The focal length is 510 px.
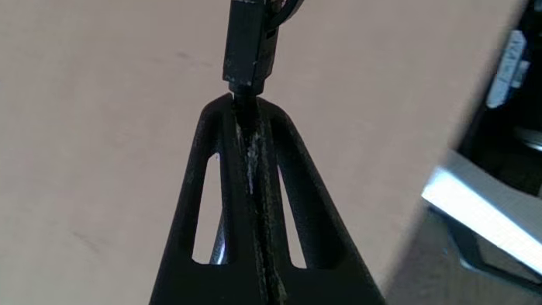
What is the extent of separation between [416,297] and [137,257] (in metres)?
0.90

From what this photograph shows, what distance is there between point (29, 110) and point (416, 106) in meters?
0.26

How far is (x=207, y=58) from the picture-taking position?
321mm

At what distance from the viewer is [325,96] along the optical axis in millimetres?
314

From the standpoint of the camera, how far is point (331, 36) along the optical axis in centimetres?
31.3

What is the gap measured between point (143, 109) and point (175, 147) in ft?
0.11

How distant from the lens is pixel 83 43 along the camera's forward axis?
0.33 m

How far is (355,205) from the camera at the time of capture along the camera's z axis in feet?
1.03

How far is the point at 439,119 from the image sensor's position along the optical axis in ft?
1.01

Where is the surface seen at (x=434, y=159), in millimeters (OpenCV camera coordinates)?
(93, 4, 308)

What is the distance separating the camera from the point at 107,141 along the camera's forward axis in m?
0.33

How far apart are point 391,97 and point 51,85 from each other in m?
0.23

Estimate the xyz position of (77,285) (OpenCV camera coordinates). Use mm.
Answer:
(-133, 92, 334)

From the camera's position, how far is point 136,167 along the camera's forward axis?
0.33 metres

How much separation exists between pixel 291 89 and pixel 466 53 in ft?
0.33

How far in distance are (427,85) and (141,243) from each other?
0.669ft

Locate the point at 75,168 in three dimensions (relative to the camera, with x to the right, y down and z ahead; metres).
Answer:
(-0.135, 0.011, 0.332)

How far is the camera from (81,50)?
1.082 feet
